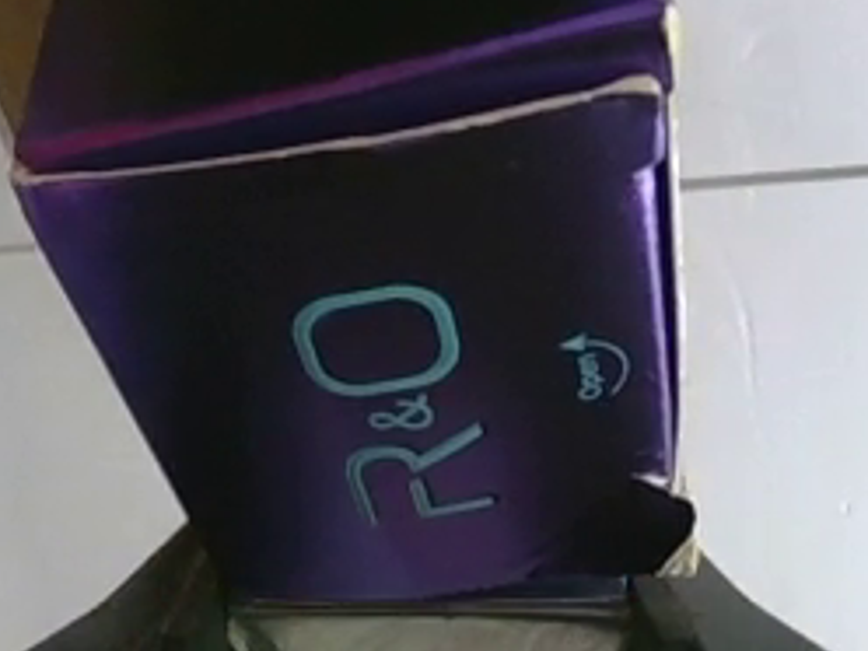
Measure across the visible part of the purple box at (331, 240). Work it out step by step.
Physical size ≈ 3.8 cm
Opposite edges: (61, 275), (669, 197)
Size in the image = √((669 − 61)² + (275 − 197)²) = 613 px
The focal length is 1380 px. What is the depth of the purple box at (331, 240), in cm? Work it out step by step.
Distance = focal length × physical size / size in the image = 1380 × 3.8 / 613 = 8.6 cm
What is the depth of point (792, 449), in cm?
53.3
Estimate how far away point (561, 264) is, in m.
0.086
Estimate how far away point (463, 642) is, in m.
0.120
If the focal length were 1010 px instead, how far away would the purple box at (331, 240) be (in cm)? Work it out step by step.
Distance = focal length × physical size / size in the image = 1010 × 3.8 / 613 = 6.3 cm
